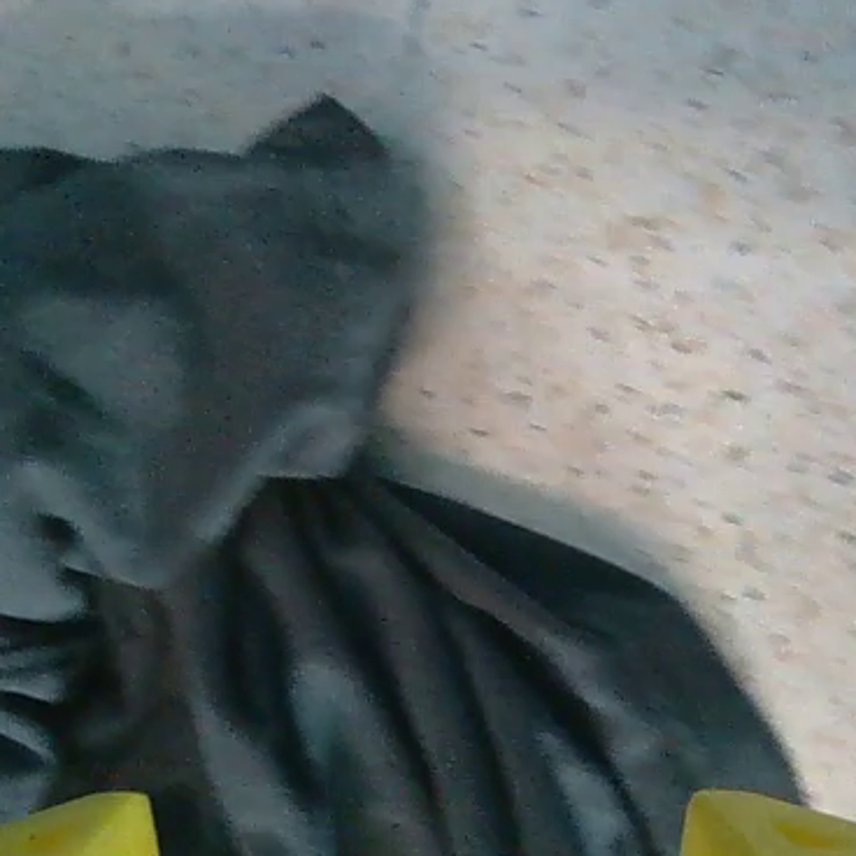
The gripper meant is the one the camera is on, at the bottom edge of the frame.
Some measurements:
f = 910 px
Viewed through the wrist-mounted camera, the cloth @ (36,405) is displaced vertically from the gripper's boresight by 1.2 cm up.
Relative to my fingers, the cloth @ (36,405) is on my left.
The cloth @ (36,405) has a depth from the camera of 17.1 cm.
